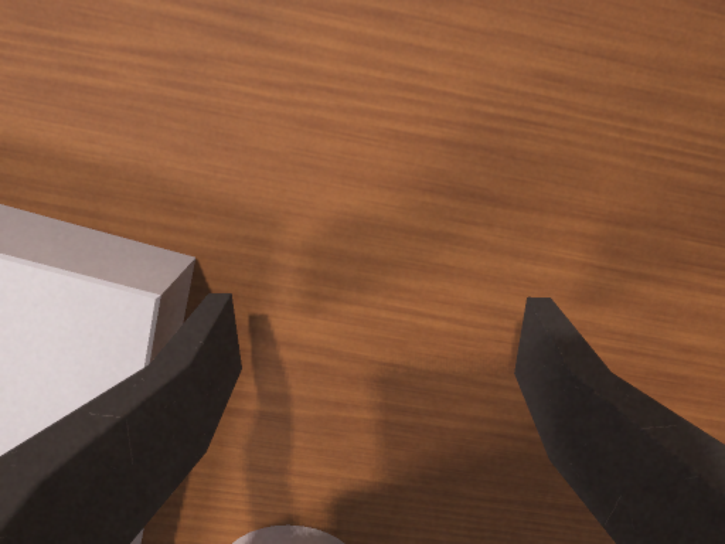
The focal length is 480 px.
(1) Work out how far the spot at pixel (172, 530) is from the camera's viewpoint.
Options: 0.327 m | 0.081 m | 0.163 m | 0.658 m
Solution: 0.163 m
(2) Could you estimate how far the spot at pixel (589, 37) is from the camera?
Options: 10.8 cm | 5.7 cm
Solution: 10.8 cm
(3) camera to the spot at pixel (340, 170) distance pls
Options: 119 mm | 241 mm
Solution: 119 mm
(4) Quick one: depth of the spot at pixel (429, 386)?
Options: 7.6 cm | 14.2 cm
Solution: 14.2 cm
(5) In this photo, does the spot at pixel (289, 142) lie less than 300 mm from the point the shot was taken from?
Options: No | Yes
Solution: Yes
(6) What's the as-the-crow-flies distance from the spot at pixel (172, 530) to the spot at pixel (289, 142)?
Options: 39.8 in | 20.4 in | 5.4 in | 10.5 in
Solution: 5.4 in
